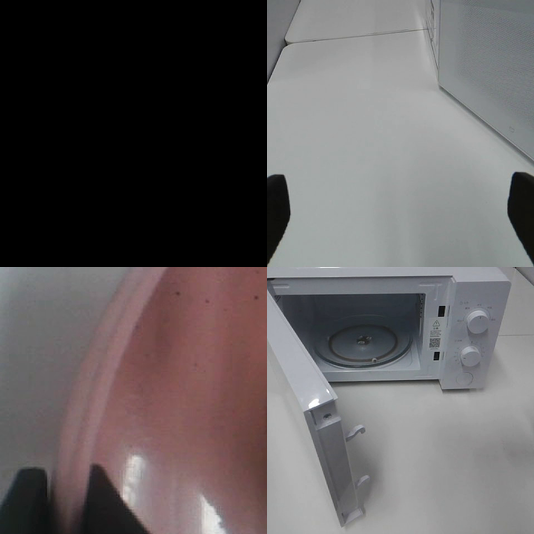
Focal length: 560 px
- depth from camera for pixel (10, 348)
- 14.1 centimetres.
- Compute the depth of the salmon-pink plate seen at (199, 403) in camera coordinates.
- 14.9 centimetres.
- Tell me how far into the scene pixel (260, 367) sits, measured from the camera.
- 15.4 centimetres.
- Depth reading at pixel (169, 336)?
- 14.4 centimetres.
